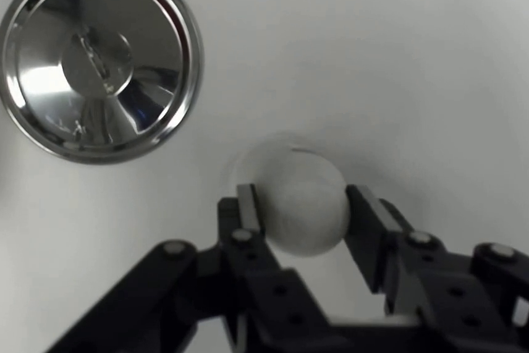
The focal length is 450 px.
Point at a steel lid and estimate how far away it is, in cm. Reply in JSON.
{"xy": [97, 48], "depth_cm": 22.0}
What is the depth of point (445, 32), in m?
0.219
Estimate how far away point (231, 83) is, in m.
0.222
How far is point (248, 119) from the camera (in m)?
0.223
